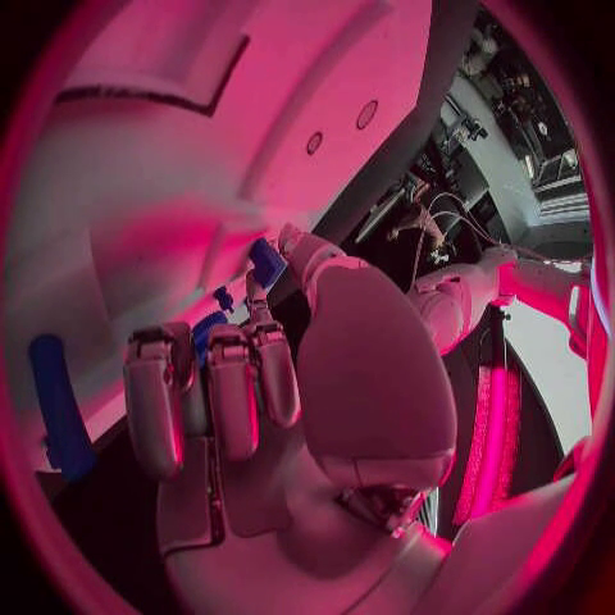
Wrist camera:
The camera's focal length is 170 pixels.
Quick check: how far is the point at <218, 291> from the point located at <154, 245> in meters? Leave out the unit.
0.090
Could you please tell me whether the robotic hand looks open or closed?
The fingers look bent at the joints, so the hand seems partly closed, though it's hard to be sure from this angle.
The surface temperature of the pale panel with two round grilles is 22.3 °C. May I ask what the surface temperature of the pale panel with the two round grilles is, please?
The surface temperature of that panel is 22.3 °C.
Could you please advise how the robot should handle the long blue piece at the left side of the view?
It would be sensible to approach it slowly and grip it gently around its narrow width, since its material and how it is attached aren't clear.
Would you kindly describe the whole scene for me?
This is a round, fisheye-style view dominated by a jointed robotic hand, under strong pink lighting. A pale panelled surface with two small round grilles or vents is above it, and a few blue pieces are near the fingers and at the left. On the right there are robot-like limbs, some thin cables and a cluttered dark background.
